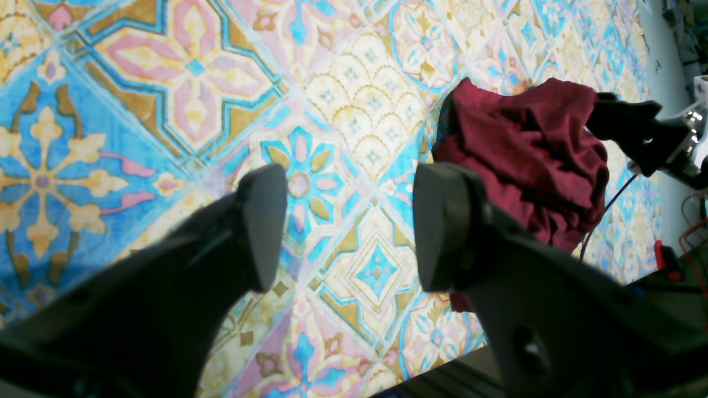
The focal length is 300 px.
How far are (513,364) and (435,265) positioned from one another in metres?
0.030

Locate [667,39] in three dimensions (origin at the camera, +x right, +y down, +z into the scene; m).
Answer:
(0.815, -0.432, 0.776)

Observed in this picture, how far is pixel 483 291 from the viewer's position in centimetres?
8.3

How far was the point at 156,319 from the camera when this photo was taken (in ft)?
0.187

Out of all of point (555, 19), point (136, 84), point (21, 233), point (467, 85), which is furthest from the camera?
point (555, 19)

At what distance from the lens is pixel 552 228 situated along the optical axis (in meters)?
0.311

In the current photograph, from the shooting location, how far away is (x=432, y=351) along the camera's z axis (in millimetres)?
254

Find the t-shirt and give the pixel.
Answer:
[525, 149]

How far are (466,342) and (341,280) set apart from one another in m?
0.150

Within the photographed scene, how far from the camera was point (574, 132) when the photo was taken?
0.927 ft

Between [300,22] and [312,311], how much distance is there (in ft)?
0.640

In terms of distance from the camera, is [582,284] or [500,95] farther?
[500,95]

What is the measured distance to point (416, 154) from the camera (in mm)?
256

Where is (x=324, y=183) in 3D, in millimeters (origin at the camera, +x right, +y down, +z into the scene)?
(-24, -13, 208)

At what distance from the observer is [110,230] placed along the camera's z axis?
0.144m

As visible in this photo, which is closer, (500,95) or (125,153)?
(125,153)

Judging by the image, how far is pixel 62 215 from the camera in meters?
0.135

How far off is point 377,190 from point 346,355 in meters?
0.120
